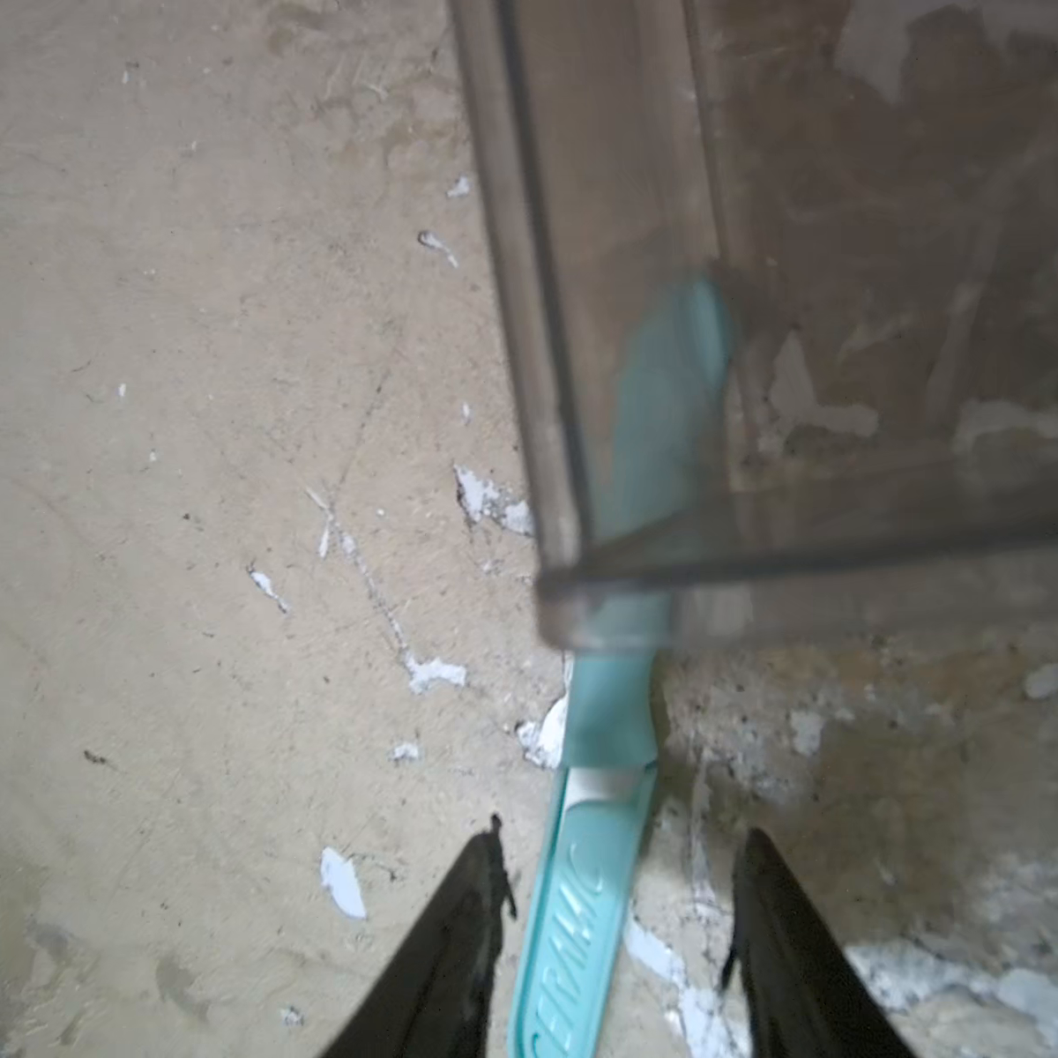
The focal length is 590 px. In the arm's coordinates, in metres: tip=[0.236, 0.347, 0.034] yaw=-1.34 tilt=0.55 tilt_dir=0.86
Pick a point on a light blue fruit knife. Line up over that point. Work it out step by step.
Light blue fruit knife: pixel (671, 380)
Going straight down, the gripper lands at: (652, 803)
Gap right in the image ~ 0.004 m
Gap up in the image ~ 0.076 m
Image right, in the arm's axes = (cos(yaw), sin(yaw)) = (cos(-1.34), sin(-1.34)) = (0.229, -0.973)
Image up, in the arm's axes = (-sin(yaw), cos(yaw)) = (0.973, 0.229)
Move = gap right * image right + gap up * image up = 0.004 * (0.229, -0.973) + 0.076 * (0.973, 0.229) = (0.075, 0.014) m
Target = tip + move = (0.236, 0.347) + (0.075, 0.014) = (0.311, 0.361) m
Distance to move = sqrt(0.075**2 + 0.014**2) = 0.076 m
Already lined up (within 0.02 m)? 0.076 >= 0.02, so no
